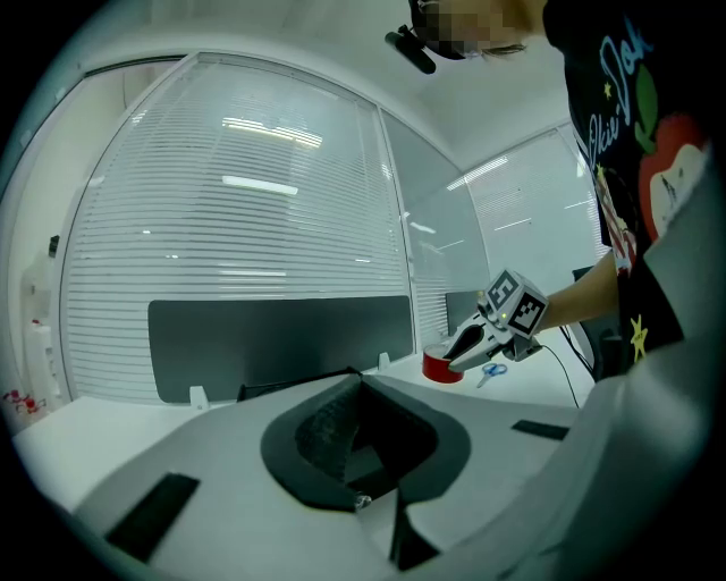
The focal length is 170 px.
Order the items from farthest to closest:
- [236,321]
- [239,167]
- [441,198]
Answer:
[441,198] > [239,167] > [236,321]

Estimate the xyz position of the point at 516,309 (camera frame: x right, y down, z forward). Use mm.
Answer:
(214, 31, 186)

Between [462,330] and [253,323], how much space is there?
0.449 m

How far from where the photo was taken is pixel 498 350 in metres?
0.220

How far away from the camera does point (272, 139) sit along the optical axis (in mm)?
477

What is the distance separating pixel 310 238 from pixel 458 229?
44.80 inches

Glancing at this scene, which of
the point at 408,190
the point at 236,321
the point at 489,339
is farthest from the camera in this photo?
the point at 408,190

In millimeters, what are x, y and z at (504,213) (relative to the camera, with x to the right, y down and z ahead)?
(1385, -701, 1293)

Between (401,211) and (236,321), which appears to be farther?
(401,211)

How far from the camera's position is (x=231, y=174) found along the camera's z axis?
39.5 centimetres

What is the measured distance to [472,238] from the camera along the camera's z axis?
4.267ft

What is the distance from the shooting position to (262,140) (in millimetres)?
455

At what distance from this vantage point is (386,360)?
0.551 m

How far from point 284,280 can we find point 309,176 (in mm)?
395

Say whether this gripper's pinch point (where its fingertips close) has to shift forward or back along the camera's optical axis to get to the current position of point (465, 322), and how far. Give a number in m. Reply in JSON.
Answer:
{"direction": "forward", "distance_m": 0.193}

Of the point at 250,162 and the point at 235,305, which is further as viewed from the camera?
the point at 250,162

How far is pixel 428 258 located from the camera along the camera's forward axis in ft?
2.782

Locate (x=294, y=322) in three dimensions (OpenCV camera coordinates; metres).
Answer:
(-0.167, 0.092, 0.412)

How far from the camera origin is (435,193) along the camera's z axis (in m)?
1.044

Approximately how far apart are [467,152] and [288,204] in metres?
2.108

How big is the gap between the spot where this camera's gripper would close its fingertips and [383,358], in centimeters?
48.1

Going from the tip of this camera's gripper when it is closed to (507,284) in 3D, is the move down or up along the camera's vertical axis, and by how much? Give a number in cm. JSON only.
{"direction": "up", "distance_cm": 5.7}

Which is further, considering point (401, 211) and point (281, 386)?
point (401, 211)

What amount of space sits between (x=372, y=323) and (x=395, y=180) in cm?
72.5

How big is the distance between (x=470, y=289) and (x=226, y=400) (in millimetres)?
1377

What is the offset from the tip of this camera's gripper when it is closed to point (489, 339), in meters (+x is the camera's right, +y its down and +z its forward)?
(0.198, 0.032, 0.120)

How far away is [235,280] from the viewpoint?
38.6cm
